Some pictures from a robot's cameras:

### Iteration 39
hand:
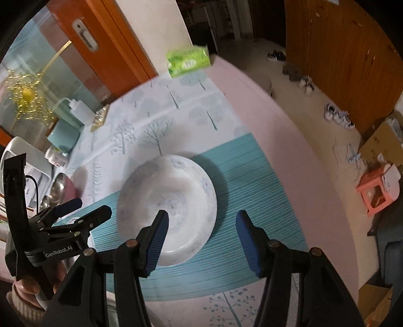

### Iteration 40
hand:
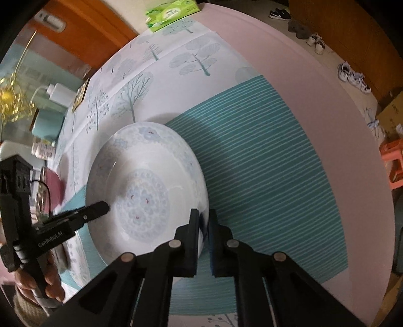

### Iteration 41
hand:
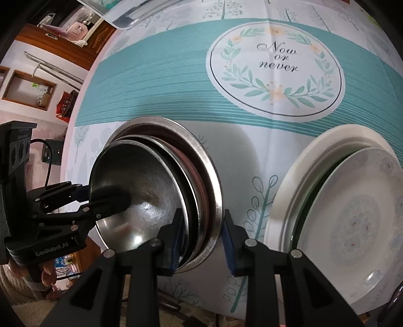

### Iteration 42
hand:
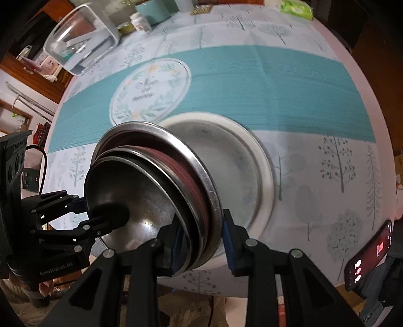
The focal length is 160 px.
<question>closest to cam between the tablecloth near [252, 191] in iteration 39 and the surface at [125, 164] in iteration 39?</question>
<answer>The tablecloth near [252, 191] in iteration 39, I think.</answer>
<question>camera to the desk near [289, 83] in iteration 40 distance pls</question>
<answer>About 12.6 cm from the camera.</answer>
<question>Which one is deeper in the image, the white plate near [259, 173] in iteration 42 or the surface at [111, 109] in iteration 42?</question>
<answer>It would be the surface at [111, 109] in iteration 42.</answer>
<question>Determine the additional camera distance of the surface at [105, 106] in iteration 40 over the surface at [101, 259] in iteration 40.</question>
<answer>By about 5.2 cm.</answer>
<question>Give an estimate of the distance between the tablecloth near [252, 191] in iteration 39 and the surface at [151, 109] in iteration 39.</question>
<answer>About 31.8 cm apart.</answer>
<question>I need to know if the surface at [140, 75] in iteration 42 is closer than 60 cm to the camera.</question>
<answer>yes</answer>
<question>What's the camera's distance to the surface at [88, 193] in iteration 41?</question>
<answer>Approximately 13.6 cm.</answer>
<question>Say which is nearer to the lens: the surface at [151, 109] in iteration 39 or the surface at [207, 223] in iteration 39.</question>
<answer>I'd say the surface at [207, 223] in iteration 39.</answer>
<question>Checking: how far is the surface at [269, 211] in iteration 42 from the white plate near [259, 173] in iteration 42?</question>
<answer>5.0 cm</answer>
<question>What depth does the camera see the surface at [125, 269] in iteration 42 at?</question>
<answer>6.2 cm from the camera.</answer>
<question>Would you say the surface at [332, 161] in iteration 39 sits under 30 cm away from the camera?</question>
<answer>no</answer>
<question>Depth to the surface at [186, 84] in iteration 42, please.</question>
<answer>It's about 25.4 cm away.</answer>
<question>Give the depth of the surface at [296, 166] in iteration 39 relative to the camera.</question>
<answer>Around 21.6 cm.</answer>
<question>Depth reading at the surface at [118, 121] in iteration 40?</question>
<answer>I'd estimate 20.8 cm.</answer>
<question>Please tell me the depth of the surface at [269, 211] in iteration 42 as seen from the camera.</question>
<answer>I'd estimate 17.7 cm.</answer>
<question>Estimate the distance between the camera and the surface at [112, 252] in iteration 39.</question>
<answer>Maybe 6.8 cm.</answer>
